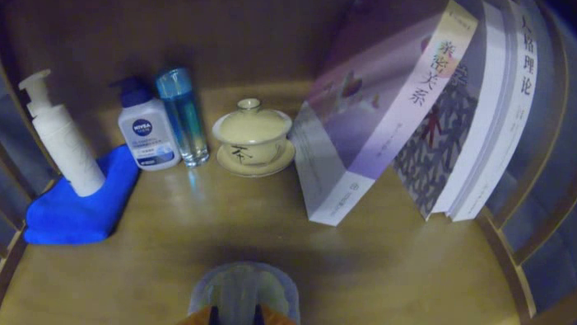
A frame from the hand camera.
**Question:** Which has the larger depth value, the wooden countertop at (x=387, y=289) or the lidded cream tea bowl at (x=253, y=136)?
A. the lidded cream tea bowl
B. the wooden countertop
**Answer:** A

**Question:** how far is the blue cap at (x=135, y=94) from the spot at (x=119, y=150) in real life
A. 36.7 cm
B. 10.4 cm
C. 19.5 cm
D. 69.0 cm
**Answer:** B

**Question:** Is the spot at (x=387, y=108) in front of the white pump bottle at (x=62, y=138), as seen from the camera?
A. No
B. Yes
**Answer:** B

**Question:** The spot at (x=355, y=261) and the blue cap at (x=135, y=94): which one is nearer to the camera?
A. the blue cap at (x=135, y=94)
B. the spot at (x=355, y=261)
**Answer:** B

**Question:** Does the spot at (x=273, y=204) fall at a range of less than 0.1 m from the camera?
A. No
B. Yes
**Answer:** A

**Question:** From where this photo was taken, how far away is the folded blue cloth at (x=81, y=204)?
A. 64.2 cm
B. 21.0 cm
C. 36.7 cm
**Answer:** B

